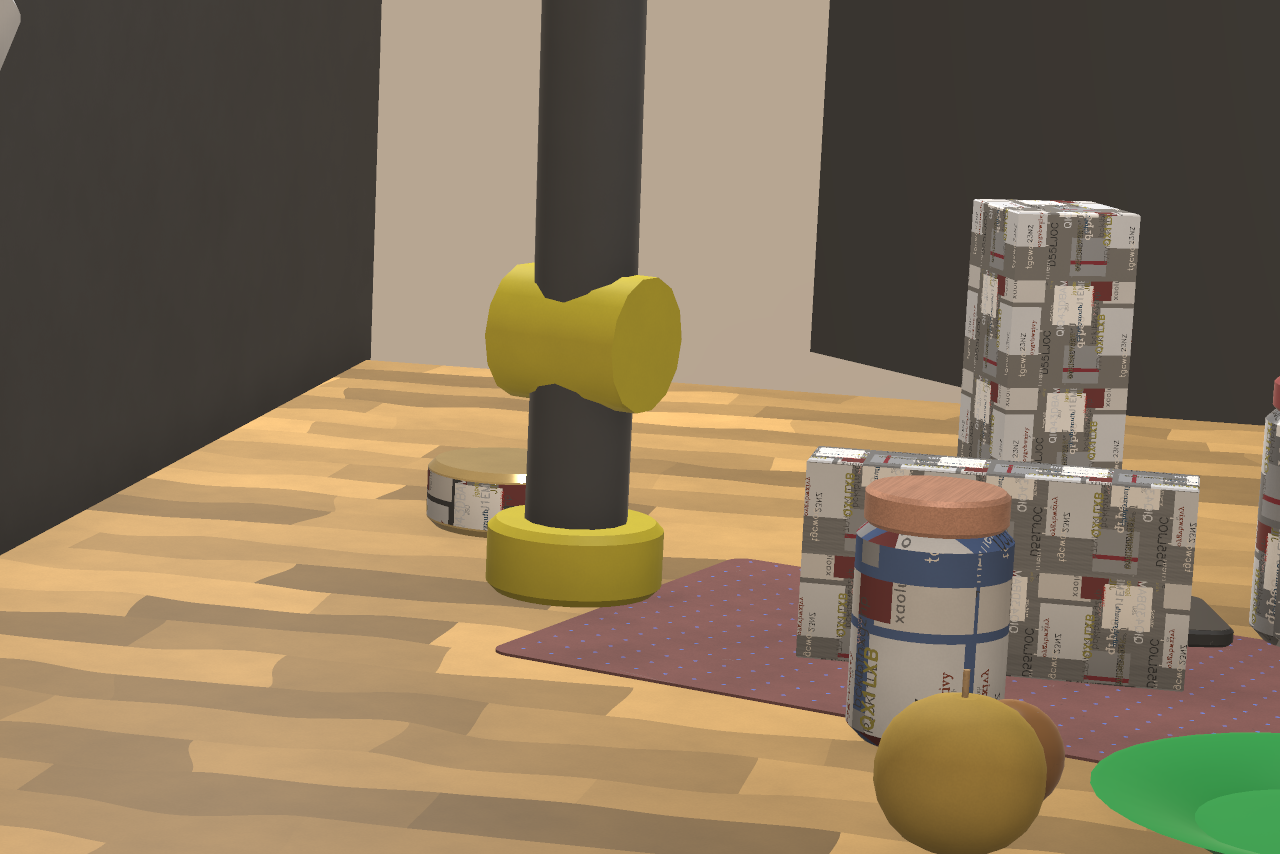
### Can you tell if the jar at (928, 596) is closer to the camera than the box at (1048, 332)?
yes

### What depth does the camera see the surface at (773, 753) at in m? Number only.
1.23

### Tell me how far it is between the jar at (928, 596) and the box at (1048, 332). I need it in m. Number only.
0.43

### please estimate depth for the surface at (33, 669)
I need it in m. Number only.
1.31

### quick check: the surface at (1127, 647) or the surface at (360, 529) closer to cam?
surface at (1127, 647)

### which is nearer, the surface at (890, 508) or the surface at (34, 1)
surface at (890, 508)

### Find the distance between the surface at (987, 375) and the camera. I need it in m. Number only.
1.64

